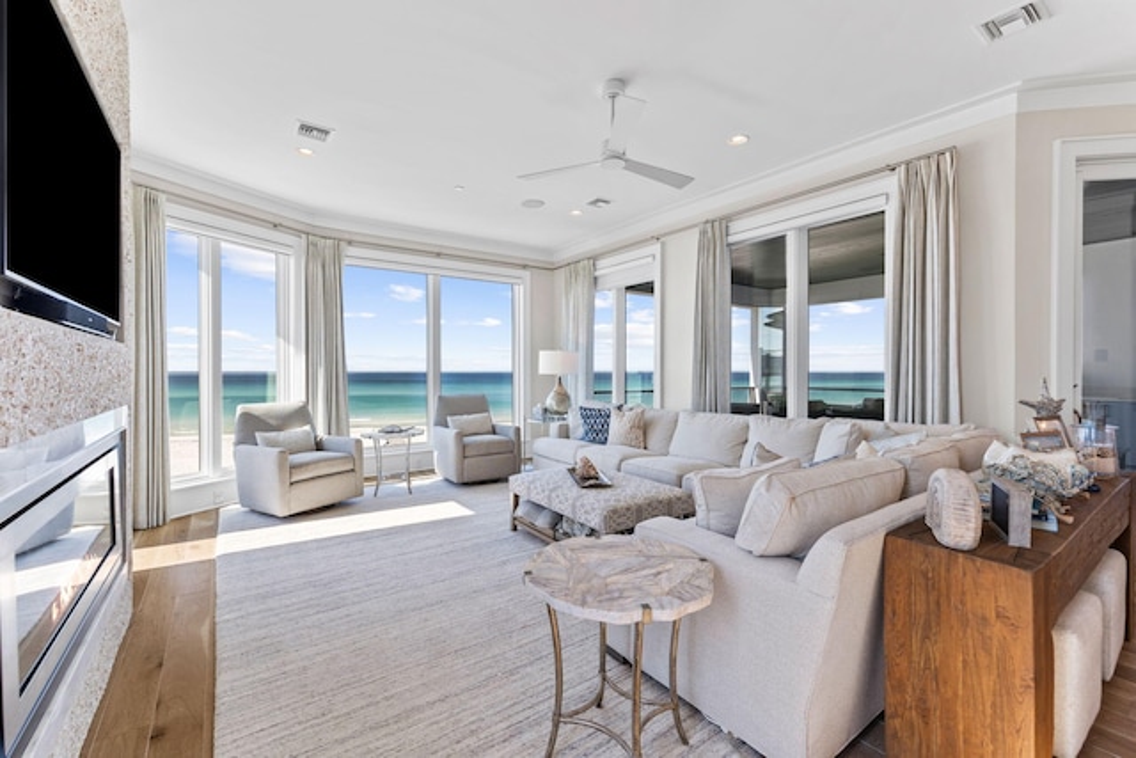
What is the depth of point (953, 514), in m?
1.409
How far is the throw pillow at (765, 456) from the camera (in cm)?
285.9
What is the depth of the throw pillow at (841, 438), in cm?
342.2
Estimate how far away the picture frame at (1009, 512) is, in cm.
142.7
